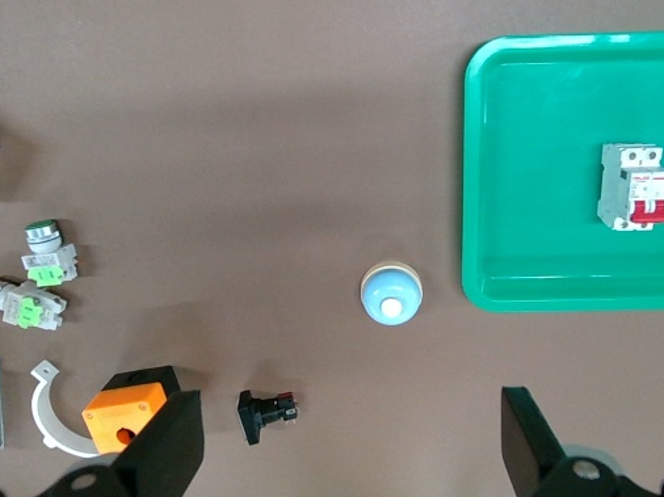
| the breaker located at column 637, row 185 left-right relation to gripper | right |
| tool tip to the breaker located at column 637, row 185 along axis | 27.3 centimetres |
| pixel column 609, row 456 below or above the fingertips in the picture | below |
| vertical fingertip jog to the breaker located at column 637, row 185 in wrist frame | up 5.2 centimetres |
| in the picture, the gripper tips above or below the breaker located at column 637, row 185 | below |
